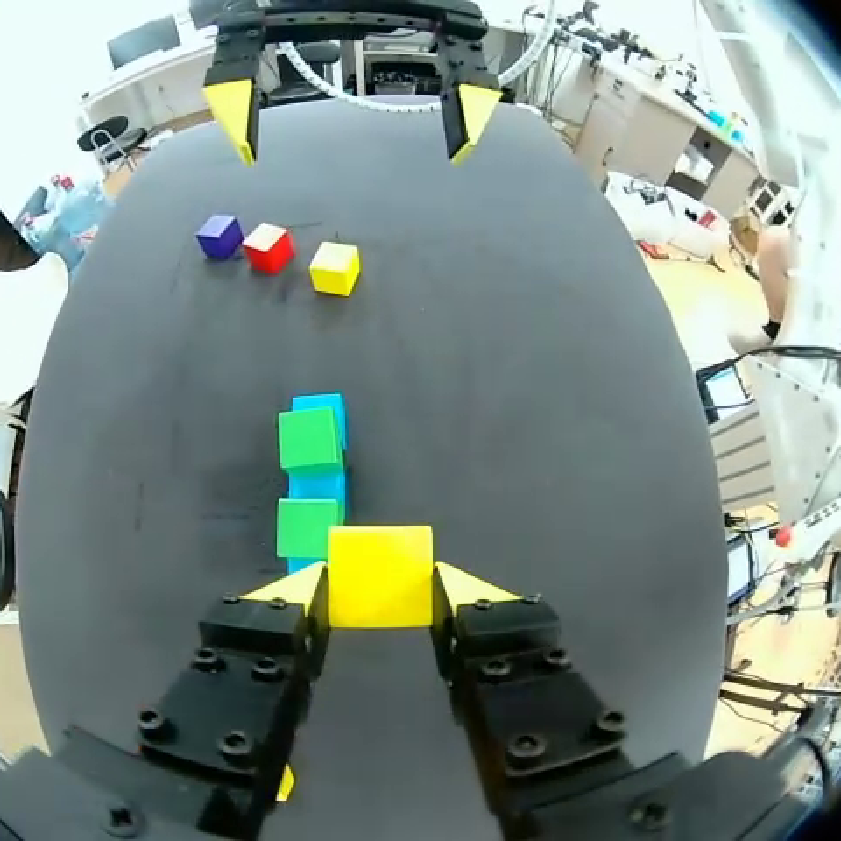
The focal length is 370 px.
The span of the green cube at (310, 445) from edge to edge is 3.2 cm.
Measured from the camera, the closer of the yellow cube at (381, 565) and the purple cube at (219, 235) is the yellow cube.
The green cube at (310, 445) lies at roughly 18.8 cm from the camera.
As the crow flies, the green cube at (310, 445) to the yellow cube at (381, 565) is 9.4 cm.
